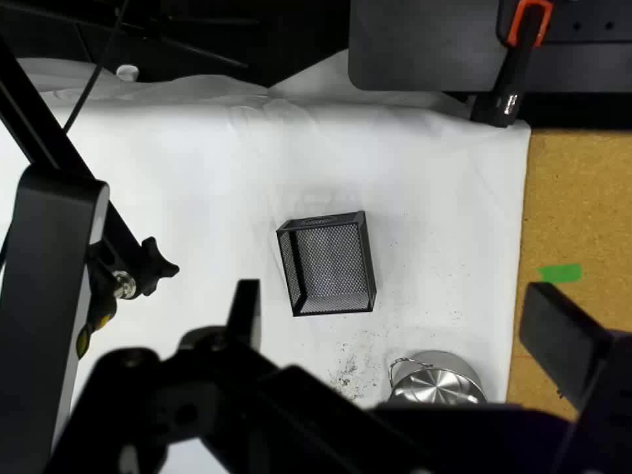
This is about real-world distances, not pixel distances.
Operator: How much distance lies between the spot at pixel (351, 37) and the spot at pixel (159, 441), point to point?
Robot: 47.7 centimetres.
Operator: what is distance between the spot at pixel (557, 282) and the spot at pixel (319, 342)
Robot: 31.5 centimetres.
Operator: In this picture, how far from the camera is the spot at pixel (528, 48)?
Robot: 44.6 centimetres.
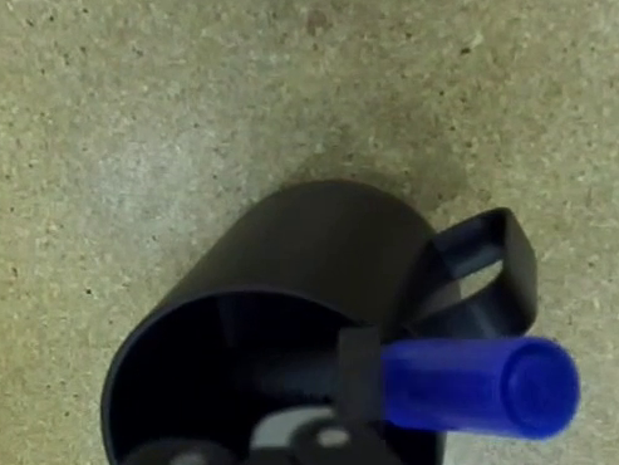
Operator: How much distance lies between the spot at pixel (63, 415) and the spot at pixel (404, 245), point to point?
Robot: 18.0 centimetres.
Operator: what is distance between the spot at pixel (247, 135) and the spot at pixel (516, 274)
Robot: 11.8 centimetres.
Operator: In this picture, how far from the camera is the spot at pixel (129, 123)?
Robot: 31.6 centimetres.
